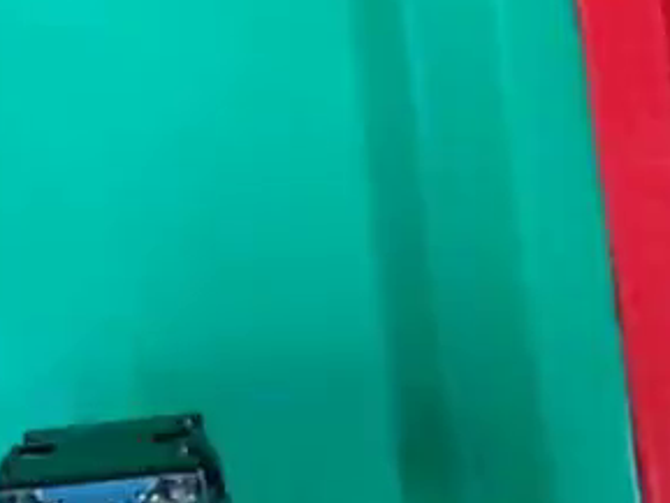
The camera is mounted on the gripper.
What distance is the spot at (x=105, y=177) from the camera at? 7.4 in.
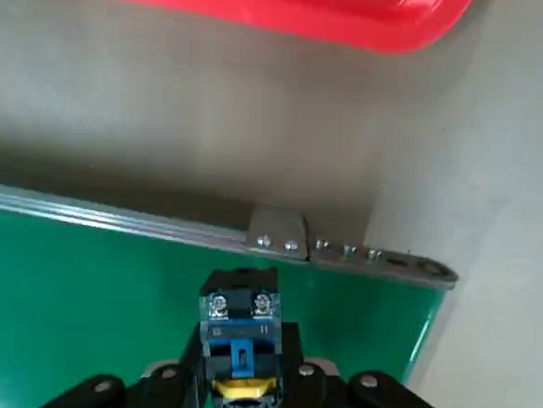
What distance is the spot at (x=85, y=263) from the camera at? 7.7 in.
